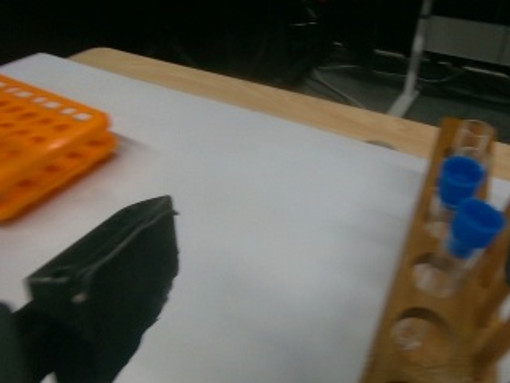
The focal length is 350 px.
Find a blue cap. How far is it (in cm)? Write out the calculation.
Pixel: (478, 222)
Edges: (451, 253), (490, 205)
Span in the image = √((490 − 451)² + (253 − 205)²) = 62 px
Physical span ≈ 2.3 cm
Distance = focal length × physical span / span in the image = 350 × 2.3 / 62 = 13.0 cm
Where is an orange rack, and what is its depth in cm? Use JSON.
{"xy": [42, 138], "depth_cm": 29.2}
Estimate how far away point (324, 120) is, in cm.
43.5
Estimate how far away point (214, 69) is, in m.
1.58
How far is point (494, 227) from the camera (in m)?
0.12
